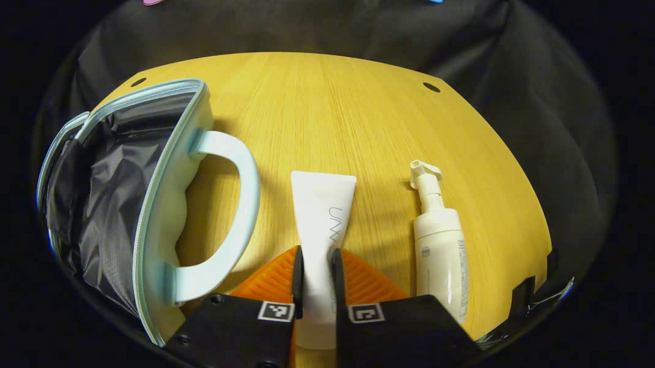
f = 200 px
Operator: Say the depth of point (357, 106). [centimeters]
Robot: 30 cm.
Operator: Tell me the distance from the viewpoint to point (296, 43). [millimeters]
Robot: 413 mm.
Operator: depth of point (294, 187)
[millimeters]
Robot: 177 mm.
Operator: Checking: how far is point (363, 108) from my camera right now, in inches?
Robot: 12 in.
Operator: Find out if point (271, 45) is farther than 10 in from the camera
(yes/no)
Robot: Yes.
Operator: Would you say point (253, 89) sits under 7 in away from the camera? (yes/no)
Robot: No.
